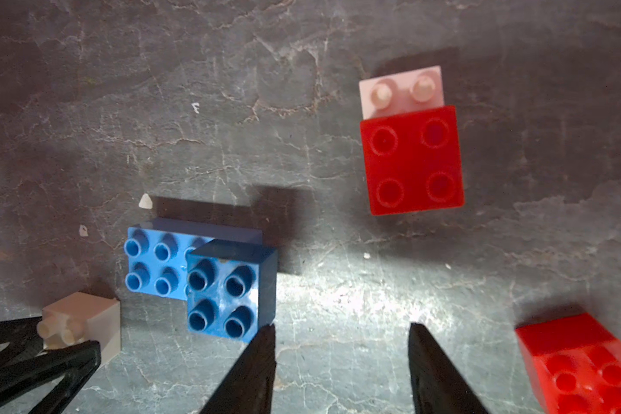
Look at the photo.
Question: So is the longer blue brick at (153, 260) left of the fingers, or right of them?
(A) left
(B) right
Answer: (A) left

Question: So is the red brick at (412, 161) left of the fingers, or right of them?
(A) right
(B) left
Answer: (A) right

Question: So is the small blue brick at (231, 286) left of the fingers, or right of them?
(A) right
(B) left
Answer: (B) left

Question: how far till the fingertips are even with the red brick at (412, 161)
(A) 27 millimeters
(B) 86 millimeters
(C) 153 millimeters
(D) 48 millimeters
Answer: (A) 27 millimeters

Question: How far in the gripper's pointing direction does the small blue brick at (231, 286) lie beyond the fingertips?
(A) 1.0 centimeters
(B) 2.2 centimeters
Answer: (B) 2.2 centimeters

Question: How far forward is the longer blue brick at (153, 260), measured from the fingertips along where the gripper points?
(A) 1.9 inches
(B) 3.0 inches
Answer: (A) 1.9 inches

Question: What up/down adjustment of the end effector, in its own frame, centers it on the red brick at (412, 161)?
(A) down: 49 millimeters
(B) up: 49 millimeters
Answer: (B) up: 49 millimeters

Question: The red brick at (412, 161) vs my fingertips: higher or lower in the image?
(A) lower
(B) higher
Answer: (B) higher

